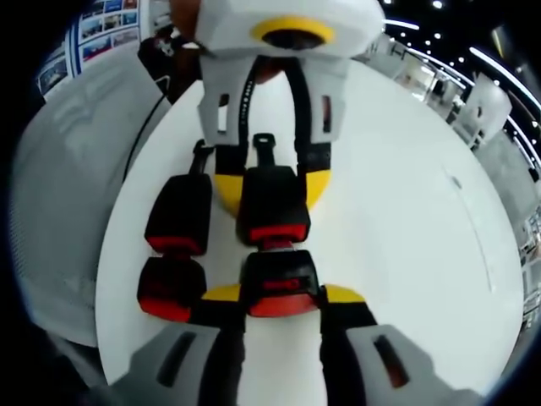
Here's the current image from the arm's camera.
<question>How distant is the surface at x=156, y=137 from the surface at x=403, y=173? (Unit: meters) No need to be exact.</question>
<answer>Approximately 0.39 m.</answer>
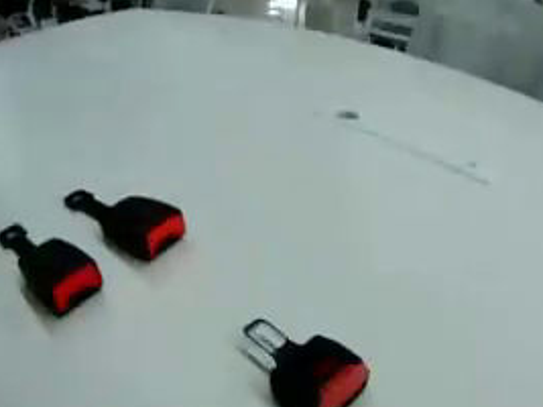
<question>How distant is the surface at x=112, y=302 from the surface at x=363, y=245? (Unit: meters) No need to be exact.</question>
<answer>Approximately 0.22 m.</answer>
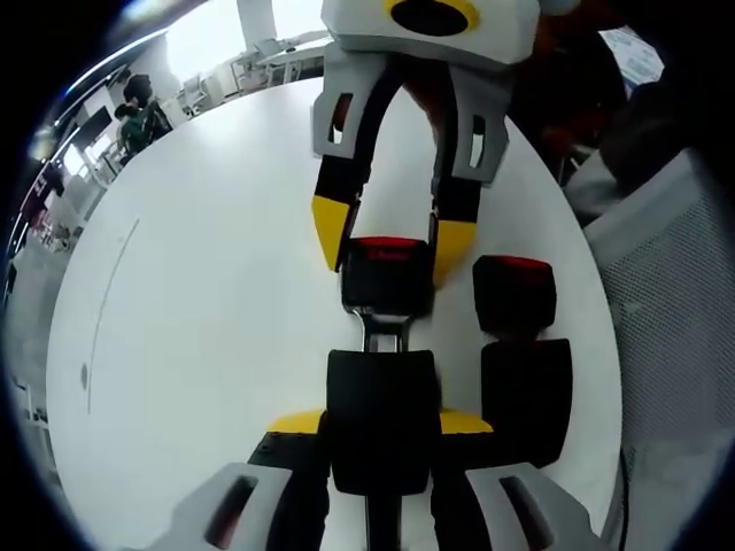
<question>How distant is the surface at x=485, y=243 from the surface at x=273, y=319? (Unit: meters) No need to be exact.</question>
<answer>Approximately 0.16 m.</answer>
